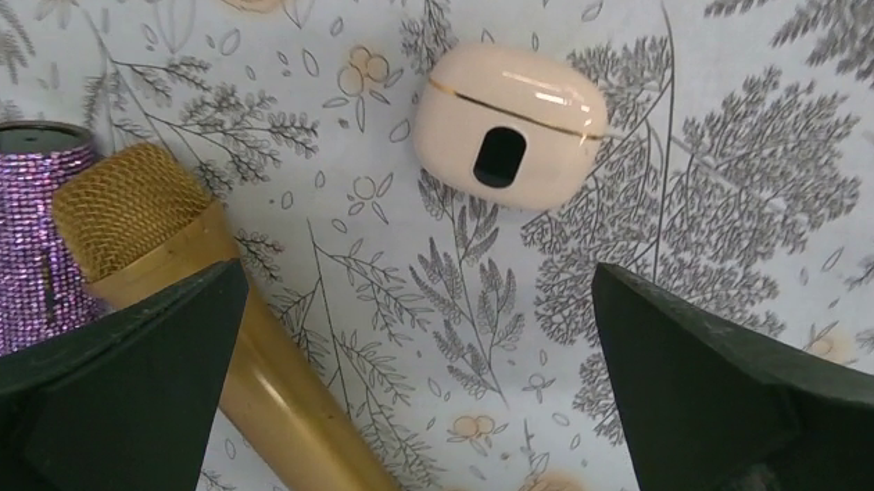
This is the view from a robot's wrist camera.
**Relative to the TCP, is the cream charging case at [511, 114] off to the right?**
yes

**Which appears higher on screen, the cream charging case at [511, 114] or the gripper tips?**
the cream charging case at [511, 114]

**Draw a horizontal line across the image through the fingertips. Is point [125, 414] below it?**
yes

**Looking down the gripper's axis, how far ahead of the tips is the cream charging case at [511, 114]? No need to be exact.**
4 centimeters

